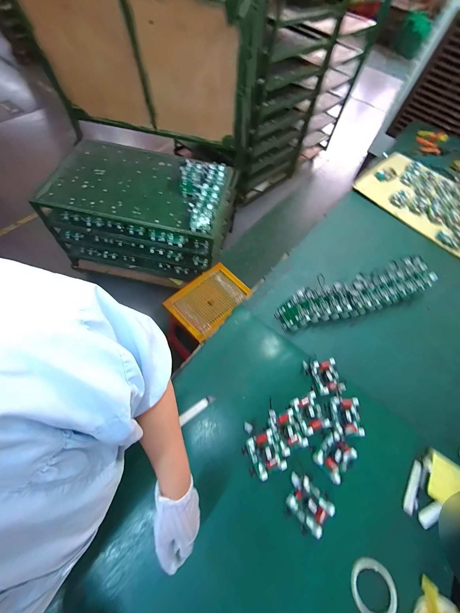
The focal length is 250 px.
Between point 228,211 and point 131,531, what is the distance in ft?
4.449

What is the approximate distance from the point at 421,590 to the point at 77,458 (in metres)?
0.775

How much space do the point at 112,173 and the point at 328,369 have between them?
137.0cm

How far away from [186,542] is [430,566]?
58.5cm

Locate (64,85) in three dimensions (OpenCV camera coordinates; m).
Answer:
(-0.746, -0.997, 1.113)

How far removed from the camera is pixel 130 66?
1035 millimetres

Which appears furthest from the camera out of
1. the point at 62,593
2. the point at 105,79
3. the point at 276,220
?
the point at 276,220

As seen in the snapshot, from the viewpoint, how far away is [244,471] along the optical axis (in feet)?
2.017

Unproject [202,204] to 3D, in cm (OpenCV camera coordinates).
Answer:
(-12.2, -46.1, 111.6)

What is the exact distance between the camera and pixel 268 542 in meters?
0.724

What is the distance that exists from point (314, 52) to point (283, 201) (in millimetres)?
897

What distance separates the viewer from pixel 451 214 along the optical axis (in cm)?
114.1

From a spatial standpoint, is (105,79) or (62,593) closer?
(62,593)

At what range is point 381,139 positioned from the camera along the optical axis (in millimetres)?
1828

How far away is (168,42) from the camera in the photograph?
909 millimetres

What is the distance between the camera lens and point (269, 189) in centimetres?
222.5

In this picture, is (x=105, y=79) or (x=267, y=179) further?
(x=267, y=179)

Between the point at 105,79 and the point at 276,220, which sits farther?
the point at 276,220

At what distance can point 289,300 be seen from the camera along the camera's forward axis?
0.794 m

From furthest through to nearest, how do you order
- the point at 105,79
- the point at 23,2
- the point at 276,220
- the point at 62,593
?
the point at 276,220 > the point at 105,79 > the point at 23,2 > the point at 62,593

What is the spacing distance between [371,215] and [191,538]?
1280 millimetres

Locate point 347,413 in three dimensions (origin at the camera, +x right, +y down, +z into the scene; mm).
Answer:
(311, 285, 656)

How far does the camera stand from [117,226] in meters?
1.231
